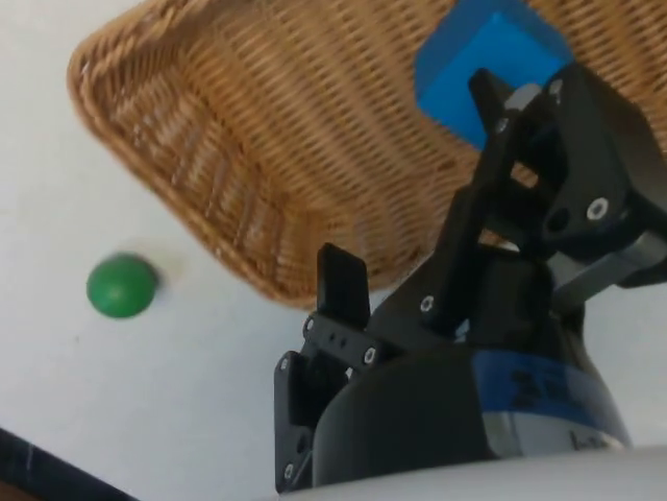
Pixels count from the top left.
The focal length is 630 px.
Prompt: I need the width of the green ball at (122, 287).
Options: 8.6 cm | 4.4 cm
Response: 4.4 cm

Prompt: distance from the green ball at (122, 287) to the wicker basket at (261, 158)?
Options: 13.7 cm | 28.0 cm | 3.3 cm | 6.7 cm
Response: 13.7 cm

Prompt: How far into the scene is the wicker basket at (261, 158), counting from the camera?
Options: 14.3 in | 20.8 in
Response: 14.3 in

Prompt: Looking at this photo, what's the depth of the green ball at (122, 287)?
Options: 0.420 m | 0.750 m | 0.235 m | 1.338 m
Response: 0.420 m

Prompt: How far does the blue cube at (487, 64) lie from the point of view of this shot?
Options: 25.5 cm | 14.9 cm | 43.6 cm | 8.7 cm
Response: 25.5 cm

